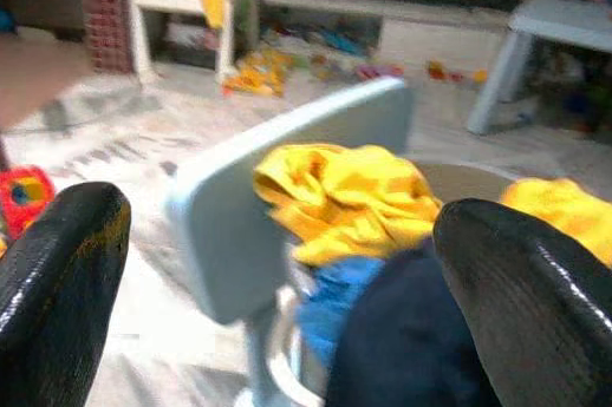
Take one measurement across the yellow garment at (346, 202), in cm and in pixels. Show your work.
Actual size ≈ 13.3 cm
Edges: (273, 206), (434, 199)
Apparent size = √((434 − 273)² + (206 − 199)²) = 161 px
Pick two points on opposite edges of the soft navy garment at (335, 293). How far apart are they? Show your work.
Actual size ≈ 6.6 cm
Edges: (308, 345), (355, 257)
Apparent size = √((355 − 308)² + (345 − 257)²) = 100 px
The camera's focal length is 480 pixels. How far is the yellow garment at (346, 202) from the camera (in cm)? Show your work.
Distance from the camera = focal length × actual size / apparent size = 480 × 13.3 / 161 = 39.7 cm
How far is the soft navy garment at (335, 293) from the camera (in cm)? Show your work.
Distance from the camera = focal length × actual size / apparent size = 480 × 6.6 / 100 = 31.7 cm
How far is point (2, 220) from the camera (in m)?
1.17
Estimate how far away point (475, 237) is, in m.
0.09
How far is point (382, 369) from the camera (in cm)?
24.2
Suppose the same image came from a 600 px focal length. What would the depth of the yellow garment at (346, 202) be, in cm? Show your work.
Distance from the camera = focal length × actual size / apparent size = 600 × 13.3 / 161 = 49.6 cm
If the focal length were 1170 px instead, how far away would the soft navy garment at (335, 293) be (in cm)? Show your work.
Distance from the camera = focal length × actual size / apparent size = 1170 × 6.6 / 100 = 77.2 cm
